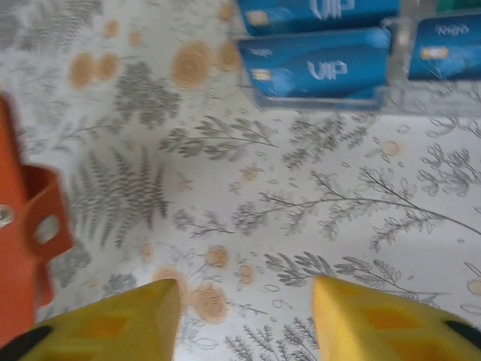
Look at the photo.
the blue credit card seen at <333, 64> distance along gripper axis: 110 millimeters
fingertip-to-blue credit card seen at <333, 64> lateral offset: Right: 52 millimeters
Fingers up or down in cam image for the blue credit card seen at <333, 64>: Up
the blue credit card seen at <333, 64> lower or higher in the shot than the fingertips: Higher
